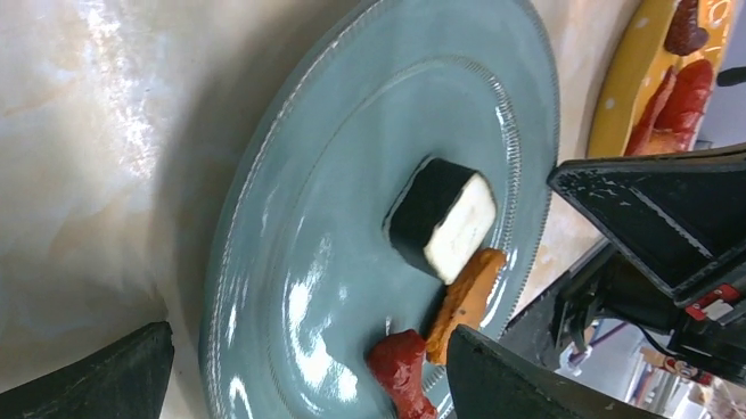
Please report the distance between the lens and the yellow plate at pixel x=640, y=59.
[a] 190 millimetres
[b] 299 millimetres
-> [b] 299 millimetres
Do you need to move left to be aligned with the yellow plate?
[a] Yes
[b] No
-> [b] No
